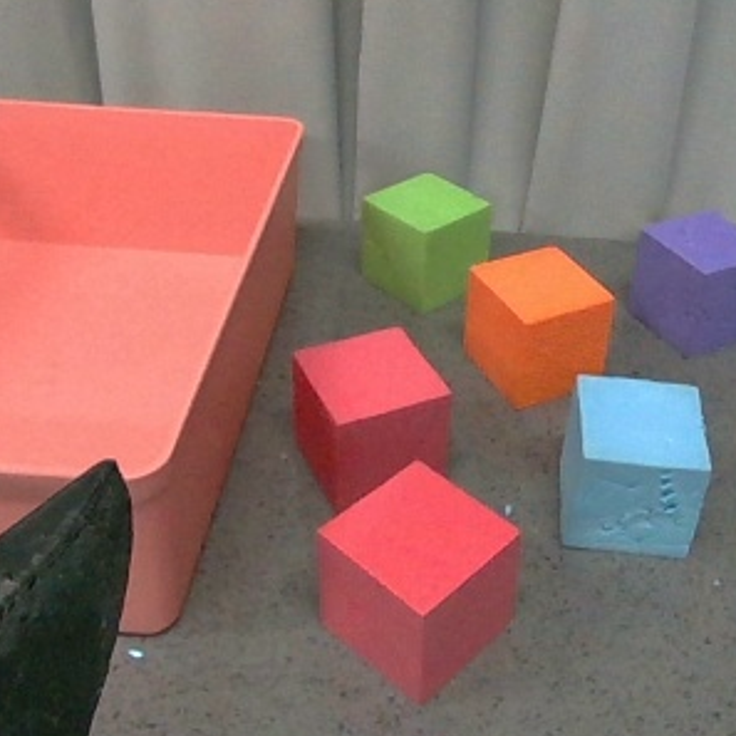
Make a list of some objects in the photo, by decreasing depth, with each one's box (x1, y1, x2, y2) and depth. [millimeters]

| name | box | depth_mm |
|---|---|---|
| green cube | [362, 173, 491, 312] | 609 |
| orange cube | [466, 248, 615, 409] | 524 |
| red cube | [292, 327, 451, 510] | 460 |
| light blue cube | [560, 374, 711, 558] | 441 |
| pink cube | [317, 463, 520, 704] | 377 |

